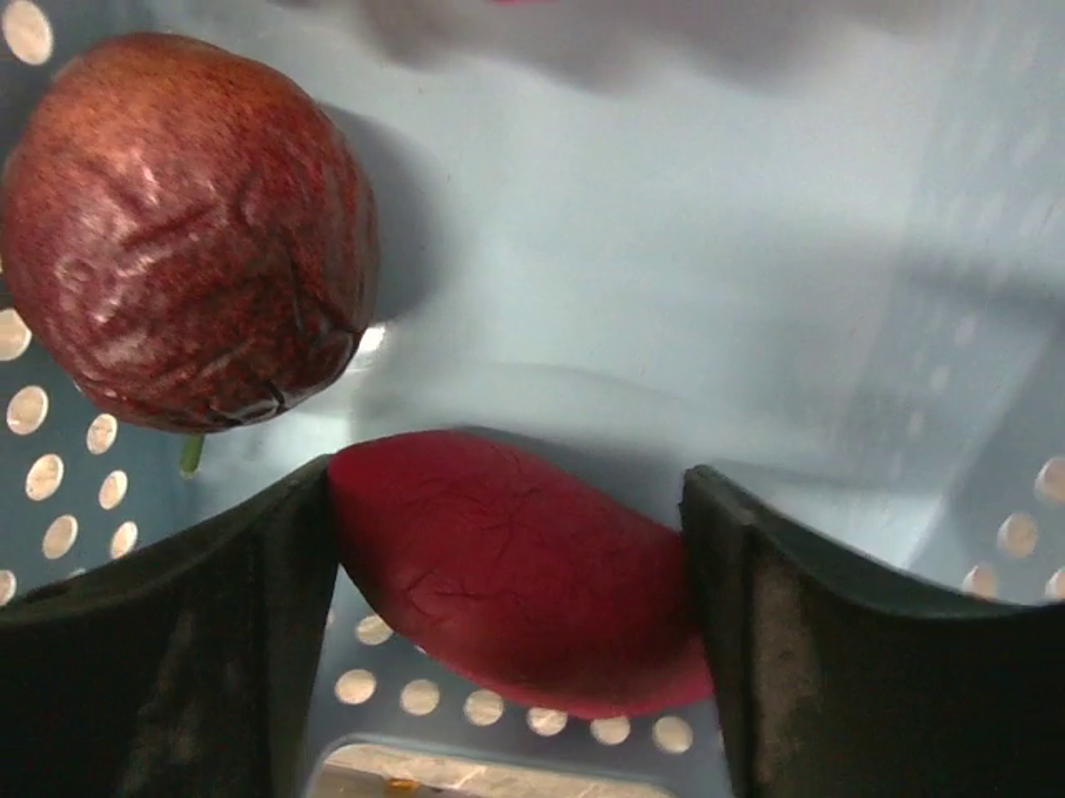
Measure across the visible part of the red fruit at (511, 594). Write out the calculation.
True size: about 4.2 cm
Opposite edges: (466, 677), (575, 477)
Apparent size = sqrt((575 - 466)^2 + (677 - 477)^2) = 228 px
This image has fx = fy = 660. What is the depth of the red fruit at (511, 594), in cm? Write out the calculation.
Distance from the camera = focal length * true size / apparent size = 660 * 4.2 / 228 = 12.2 cm
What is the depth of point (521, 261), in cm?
13.4
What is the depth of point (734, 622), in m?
0.108
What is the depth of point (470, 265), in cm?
13.5
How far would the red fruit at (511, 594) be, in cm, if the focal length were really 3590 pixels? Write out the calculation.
Distance from the camera = focal length * true size / apparent size = 3590 * 4.2 / 228 = 66.1 cm
